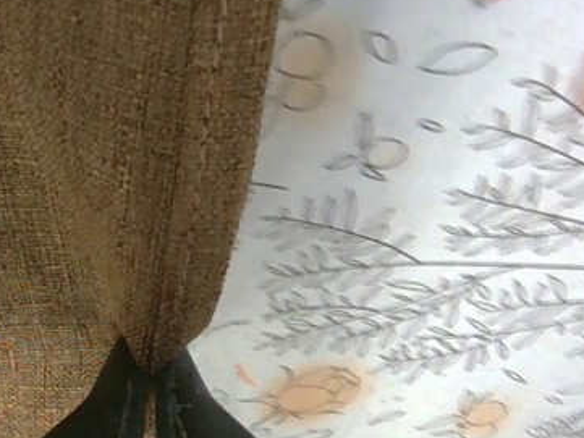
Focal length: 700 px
> Of the two, the surface at (389,367) and the hem seen at (199,196), which is closest to the camera?
the hem seen at (199,196)
> Of the surface at (144,303) and the surface at (503,356), is the latter farther from the camera?
yes
> Looking at this photo, what's the depth of the surface at (512,346)? (Unit: centimeters)
16.5 centimetres
